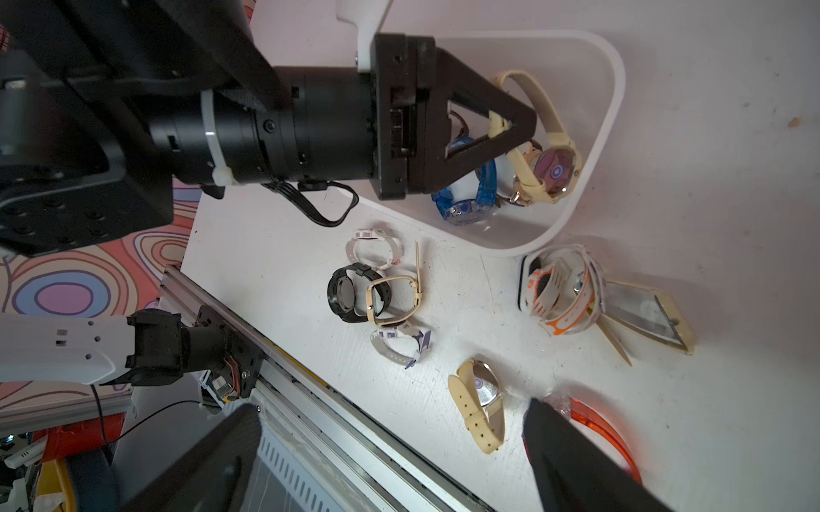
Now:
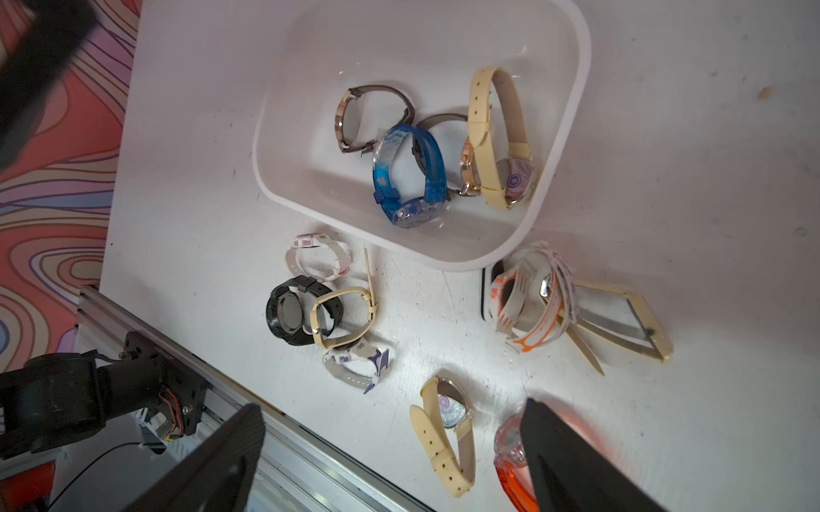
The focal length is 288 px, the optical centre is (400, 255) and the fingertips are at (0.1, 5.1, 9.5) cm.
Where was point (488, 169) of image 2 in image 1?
[524, 169]
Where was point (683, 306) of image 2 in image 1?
[711, 308]
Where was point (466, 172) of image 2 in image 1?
[514, 180]
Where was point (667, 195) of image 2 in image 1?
[699, 209]
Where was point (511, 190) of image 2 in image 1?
[553, 181]
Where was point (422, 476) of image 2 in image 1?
[452, 451]
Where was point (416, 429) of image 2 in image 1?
[453, 396]
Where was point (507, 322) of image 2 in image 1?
[541, 311]
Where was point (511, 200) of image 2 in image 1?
[554, 195]
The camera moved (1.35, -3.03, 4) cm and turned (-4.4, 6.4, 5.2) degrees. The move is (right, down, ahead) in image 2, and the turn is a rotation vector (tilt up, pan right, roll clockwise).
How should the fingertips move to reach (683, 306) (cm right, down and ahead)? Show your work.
Same point in image 1: (711, 308)
Lens distortion: small
Without the rotation = (711, 308) rotated by (4.4, -6.4, -5.2) degrees = (649, 257)
Shift in y = 257 − 306 = -49 px
Pixels from centre = 257 − 255 = 2 px
Depth = (focal length × move down − pixels from centre × move ahead) ÷ shift = (288 × (-3.03) − 2 × 4) ÷ (-49) = (-872.64 − 8) ÷ (-49) = -880.64 ÷ (-49) = 18.0 cm
Right of the camera ≈ 17.8 cm
Down from the camera ≈ 3.0 cm
Offset = (right, down, depth) − fingertips = (17.8, 3.0, 18.0) − (0.1, 5.1, 9.5) = (17.7, -2.1, 8.5) cm
Is that point where the fingertips would close? no
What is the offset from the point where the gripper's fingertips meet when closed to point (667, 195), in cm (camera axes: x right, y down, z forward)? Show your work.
Same point in image 1: (699, 209)
Lens distortion: small
Without the rotation = (699, 209) rotated by (4.4, -6.4, -5.2) degrees = (638, 168)
Shift in x = 638 − 667 = -29 px
Pixels from centre = 638 − 400 = 238 px
Depth = (focal length × move right − pixels from centre × move ahead) ÷ shift = (288 × 1.35 − 238 × 4) ÷ (-29) = (388.8 − 952) ÷ (-29) = -563.2 ÷ (-29) = 19.4 cm
Right of the camera ≈ 18.1 cm
Down from the camera ≈ -3.8 cm
Offset = (right, down, depth) − fingertips = (18.1, -3.8, 19.4) − (0.1, 5.1, 9.5) = (18.0, -8.9, 9.9) cm
Is that point where the fingertips would close? no
